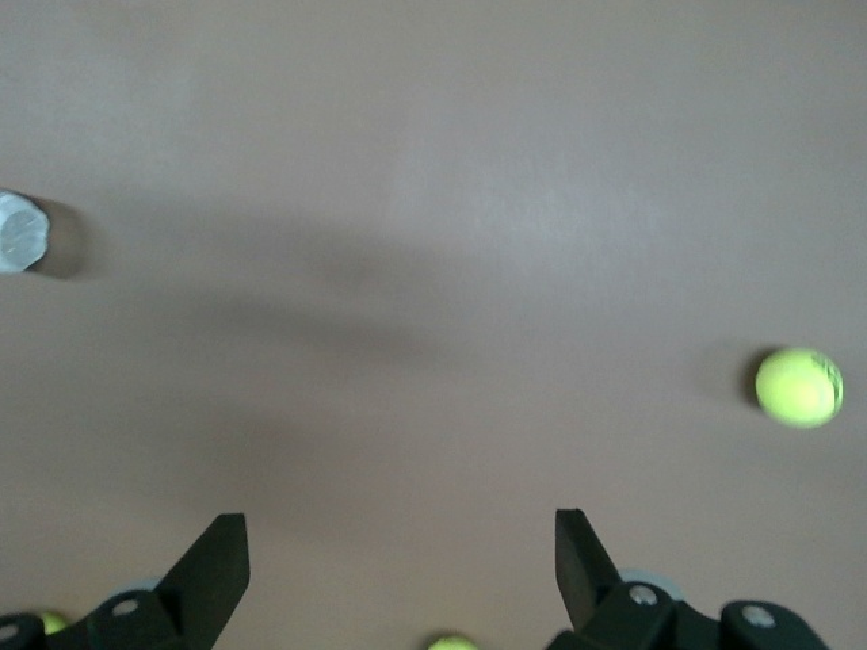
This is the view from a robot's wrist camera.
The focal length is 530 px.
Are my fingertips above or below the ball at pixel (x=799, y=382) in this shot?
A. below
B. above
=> A
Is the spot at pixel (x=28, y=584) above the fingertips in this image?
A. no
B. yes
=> A
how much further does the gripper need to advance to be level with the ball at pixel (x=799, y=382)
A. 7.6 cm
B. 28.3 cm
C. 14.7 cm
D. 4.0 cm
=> B
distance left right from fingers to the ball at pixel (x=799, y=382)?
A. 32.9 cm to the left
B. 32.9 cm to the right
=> B
